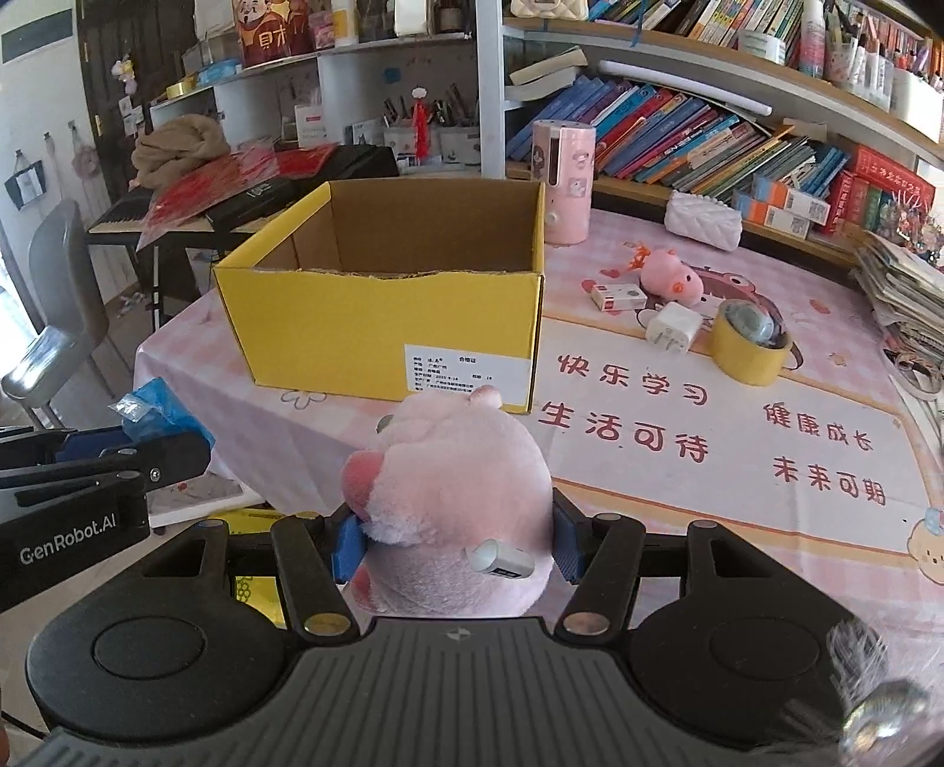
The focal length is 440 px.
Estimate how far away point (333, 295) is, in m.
0.284
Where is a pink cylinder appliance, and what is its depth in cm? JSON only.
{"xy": [561, 147], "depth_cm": 46.2}
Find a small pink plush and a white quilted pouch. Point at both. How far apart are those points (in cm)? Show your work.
Small pink plush: pixel (454, 475), depth ≈ 11.0 cm
White quilted pouch: pixel (696, 216), depth ≈ 54.4 cm
Offset in the image plane ≈ 45.4 cm
Depth offset = 54.4 - 11.0 = 43.4 cm
Straight-line distance = sqrt(offset in the image plane^2 + depth offset^2) = sqrt(45.4^2 + 43.4^2) = 62.8 cm
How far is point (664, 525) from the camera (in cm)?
25.0
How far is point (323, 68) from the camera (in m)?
0.738
